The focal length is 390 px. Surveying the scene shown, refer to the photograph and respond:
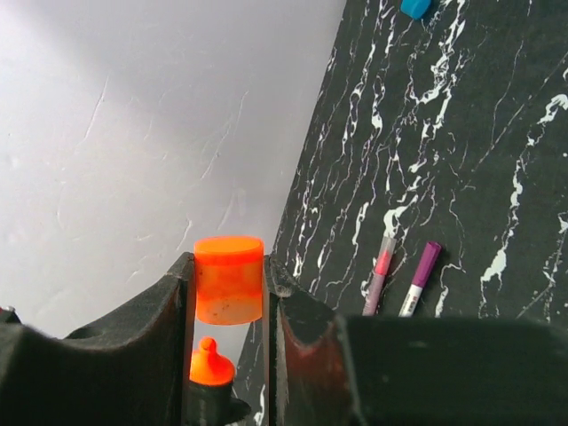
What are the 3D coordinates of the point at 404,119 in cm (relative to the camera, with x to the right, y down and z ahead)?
(13.3, -10.4, 44.2)

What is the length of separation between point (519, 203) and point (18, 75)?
60.6 centimetres

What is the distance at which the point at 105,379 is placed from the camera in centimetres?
4.7

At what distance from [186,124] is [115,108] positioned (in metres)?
0.11

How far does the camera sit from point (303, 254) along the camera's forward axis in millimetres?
558

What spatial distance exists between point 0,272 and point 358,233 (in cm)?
51.5

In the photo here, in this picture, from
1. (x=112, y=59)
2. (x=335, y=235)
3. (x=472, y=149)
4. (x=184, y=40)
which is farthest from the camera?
(x=184, y=40)

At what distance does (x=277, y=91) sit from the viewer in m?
0.65

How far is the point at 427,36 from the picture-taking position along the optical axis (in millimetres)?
443

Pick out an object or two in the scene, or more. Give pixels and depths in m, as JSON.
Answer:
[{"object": "orange cap", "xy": [230, 277], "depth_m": 0.134}]

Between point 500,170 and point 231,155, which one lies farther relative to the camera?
point 231,155

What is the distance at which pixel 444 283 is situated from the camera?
343mm

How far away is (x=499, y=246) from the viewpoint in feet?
1.01

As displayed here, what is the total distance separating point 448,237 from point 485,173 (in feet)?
0.20

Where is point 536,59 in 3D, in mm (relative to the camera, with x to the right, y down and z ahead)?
(199, -122, 322)

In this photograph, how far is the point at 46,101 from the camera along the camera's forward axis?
0.52 meters

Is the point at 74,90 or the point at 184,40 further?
the point at 184,40

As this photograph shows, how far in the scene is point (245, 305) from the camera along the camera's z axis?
13.9cm
